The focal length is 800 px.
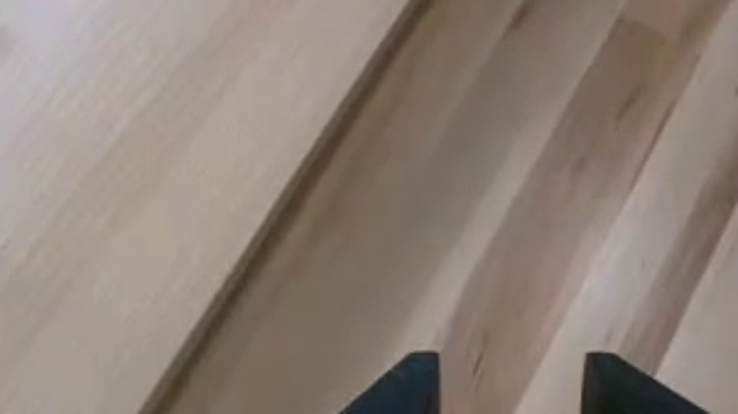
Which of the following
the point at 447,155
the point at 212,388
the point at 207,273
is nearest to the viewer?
the point at 207,273

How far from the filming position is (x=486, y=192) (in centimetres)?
35.0

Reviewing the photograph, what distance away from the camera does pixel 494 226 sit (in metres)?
0.345

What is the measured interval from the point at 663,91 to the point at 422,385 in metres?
0.310

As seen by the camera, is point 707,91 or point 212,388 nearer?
point 212,388

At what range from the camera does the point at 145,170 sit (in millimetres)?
313

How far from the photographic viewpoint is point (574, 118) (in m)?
0.360

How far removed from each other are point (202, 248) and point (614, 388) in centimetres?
23.0

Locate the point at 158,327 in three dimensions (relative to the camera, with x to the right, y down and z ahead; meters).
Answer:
(-0.075, 0.044, 0.293)

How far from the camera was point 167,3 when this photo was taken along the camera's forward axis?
0.337 meters

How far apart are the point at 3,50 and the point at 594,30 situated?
0.256m

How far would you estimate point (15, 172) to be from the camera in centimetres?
31.4

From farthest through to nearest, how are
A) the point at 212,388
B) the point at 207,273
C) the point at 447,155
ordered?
the point at 447,155
the point at 212,388
the point at 207,273

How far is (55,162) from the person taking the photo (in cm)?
31.5

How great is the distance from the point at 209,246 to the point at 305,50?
0.088 m

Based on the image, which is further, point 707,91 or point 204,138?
point 707,91

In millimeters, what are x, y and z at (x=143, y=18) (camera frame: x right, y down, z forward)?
(-90, -75, 335)

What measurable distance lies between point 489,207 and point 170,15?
0.505 ft

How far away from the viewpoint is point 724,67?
1.197 feet

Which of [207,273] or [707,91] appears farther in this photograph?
[707,91]

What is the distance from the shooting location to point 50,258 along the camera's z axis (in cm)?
30.3

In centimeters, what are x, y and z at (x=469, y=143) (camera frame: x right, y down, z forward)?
(4.6, -2.8, 35.9)

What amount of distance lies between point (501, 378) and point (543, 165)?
0.098 meters
